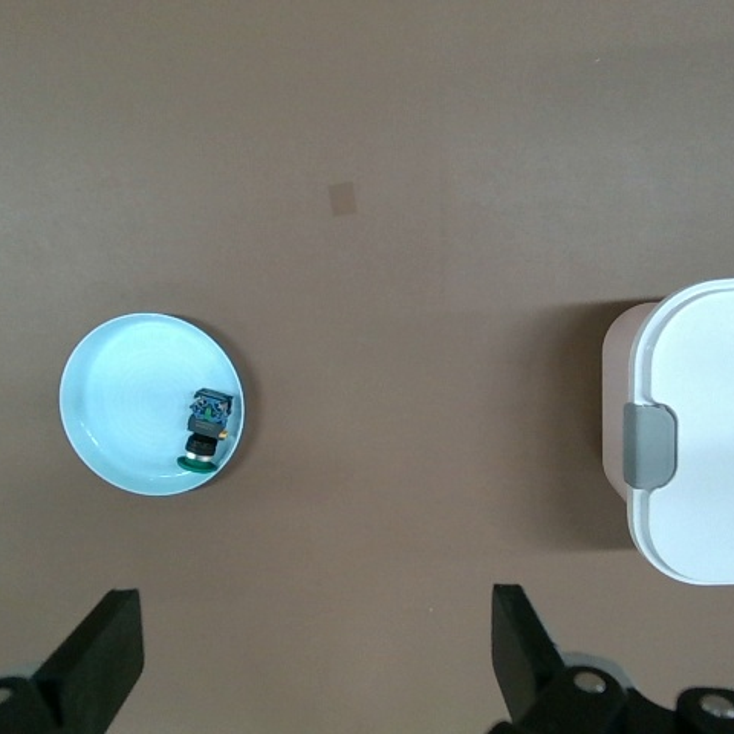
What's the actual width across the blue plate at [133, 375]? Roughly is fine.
19 centimetres
